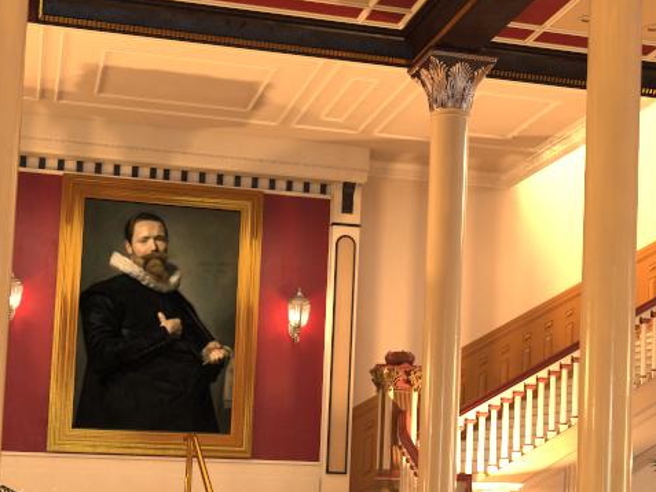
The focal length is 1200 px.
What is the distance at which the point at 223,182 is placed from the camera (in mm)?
15648

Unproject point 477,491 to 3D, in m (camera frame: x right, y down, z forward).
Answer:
(1.56, 2.49, 11.92)

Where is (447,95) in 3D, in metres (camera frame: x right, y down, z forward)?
(1.07, -1.35, 11.15)

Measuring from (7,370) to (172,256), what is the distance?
2.47 metres

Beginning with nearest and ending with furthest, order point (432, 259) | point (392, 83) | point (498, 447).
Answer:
point (432, 259)
point (392, 83)
point (498, 447)

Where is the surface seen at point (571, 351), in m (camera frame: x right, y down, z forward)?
(2.57, 1.10, 12.46)

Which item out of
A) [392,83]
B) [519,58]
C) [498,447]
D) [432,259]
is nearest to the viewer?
[432,259]

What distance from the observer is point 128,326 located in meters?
14.9

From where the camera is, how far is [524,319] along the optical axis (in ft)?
54.3

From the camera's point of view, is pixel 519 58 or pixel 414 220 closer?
pixel 519 58

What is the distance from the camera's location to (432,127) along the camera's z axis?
11.2 metres

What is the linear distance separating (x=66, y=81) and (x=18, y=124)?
675cm

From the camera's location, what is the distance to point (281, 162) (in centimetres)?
1545

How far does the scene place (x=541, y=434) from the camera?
1223 centimetres

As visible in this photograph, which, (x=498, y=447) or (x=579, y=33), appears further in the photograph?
(x=498, y=447)

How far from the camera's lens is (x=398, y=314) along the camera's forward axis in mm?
16117

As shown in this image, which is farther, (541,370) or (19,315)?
(19,315)

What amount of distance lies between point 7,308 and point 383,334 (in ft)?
31.4

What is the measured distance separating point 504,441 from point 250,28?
481 cm

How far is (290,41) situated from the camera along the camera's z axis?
11328 millimetres

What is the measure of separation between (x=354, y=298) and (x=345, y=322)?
1.09ft

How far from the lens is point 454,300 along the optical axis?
10818mm

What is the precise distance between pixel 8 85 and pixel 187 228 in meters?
8.40
